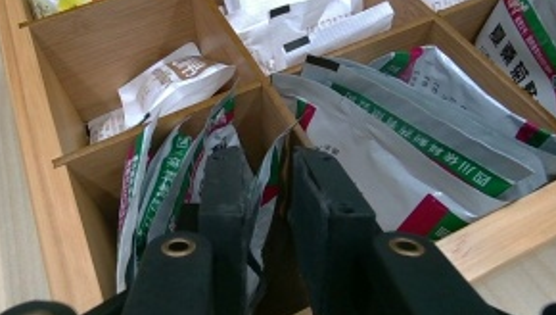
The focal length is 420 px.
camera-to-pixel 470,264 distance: 109mm
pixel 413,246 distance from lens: 71mm
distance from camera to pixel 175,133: 124mm
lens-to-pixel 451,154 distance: 130mm
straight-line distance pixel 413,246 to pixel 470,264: 48mm
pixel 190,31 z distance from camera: 192mm
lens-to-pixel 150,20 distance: 177mm
